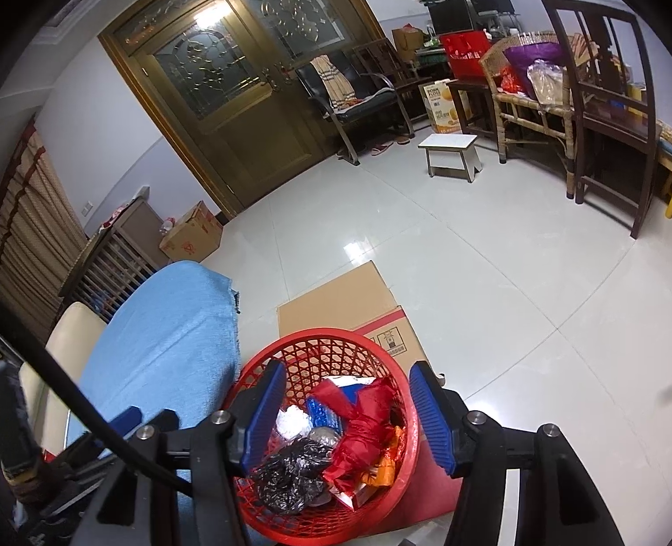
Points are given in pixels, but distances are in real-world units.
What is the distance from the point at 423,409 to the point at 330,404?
179mm

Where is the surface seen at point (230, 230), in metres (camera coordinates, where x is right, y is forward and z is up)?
(-0.998, 2.387, 0.407)

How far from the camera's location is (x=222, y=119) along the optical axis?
202.4 cm

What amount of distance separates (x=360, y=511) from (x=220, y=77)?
278.0 centimetres

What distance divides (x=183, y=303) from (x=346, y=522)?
1.379 feet

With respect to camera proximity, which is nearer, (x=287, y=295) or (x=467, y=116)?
(x=287, y=295)

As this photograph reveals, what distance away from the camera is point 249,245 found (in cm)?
194.6

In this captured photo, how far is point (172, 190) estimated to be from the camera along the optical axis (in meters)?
2.186

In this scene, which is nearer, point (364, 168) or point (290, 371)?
point (290, 371)

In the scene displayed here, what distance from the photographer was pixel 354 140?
2.351 meters

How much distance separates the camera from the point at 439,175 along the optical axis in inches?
57.63

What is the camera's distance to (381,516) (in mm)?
148

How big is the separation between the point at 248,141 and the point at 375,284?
2.323 metres

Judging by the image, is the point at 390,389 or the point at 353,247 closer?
the point at 390,389

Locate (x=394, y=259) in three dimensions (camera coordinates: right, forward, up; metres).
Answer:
(0.257, 1.176, 0.060)

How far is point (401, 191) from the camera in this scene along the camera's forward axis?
151.6 cm

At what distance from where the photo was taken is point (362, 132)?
2.335 m

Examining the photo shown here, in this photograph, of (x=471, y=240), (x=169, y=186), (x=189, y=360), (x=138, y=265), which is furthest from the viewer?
(x=169, y=186)

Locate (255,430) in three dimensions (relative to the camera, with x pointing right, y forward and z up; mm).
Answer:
(-26, 73, -50)

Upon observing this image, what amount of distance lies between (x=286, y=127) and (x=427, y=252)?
1.928m

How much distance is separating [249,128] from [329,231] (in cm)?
147.4

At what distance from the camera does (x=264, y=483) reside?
0.222 m

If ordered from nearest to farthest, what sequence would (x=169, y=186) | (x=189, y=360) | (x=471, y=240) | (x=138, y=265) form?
1. (x=189, y=360)
2. (x=471, y=240)
3. (x=138, y=265)
4. (x=169, y=186)
